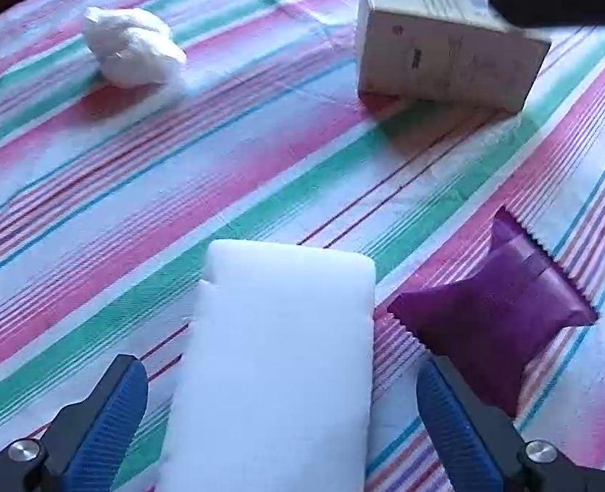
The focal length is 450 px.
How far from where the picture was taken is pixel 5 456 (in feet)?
0.21

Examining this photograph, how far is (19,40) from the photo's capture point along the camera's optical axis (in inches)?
9.43

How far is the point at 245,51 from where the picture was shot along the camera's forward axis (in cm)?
23.6

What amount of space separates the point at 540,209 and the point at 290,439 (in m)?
0.15

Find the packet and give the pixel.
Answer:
(494, 321)

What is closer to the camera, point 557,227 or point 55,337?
point 55,337

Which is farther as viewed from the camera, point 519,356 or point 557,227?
point 557,227

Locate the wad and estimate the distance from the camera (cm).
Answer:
[132, 46], 19.5 cm

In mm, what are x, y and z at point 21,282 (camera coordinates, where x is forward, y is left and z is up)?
(152, 112, -15)

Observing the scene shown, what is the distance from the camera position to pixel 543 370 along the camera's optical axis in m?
0.15

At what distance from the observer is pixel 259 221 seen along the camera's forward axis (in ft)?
0.58

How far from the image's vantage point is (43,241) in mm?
163

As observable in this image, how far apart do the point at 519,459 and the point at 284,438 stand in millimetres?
65

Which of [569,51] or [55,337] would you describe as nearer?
[55,337]

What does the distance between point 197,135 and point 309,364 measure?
123 millimetres

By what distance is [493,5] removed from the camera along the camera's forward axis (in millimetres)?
90

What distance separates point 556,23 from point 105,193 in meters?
0.18

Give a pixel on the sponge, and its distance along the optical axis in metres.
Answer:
(269, 401), 0.121 metres

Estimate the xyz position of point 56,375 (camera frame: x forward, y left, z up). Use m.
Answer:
(0.135, 0.086, -0.046)

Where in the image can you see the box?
(443, 53)

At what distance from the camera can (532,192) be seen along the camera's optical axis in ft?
0.64
